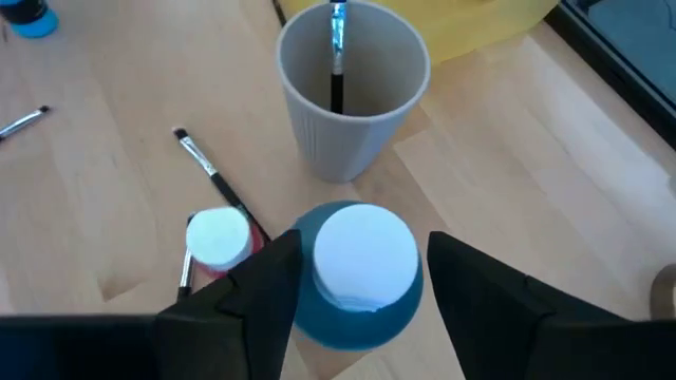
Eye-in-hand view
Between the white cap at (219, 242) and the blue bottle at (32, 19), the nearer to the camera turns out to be the white cap.
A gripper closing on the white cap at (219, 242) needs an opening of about 3 cm.
